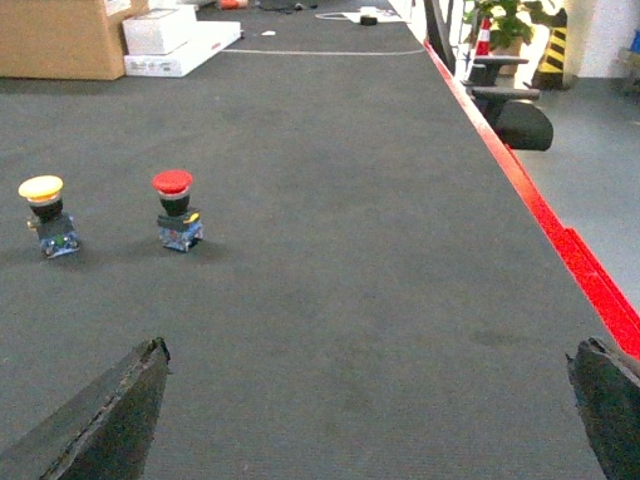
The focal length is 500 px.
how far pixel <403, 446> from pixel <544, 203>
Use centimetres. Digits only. 42.4
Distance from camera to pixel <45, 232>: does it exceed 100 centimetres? No.
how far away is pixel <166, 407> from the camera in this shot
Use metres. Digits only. 0.358
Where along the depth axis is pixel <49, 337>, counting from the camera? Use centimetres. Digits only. 41.9
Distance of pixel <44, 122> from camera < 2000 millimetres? Yes.
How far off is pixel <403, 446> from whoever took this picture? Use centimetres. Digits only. 33.3
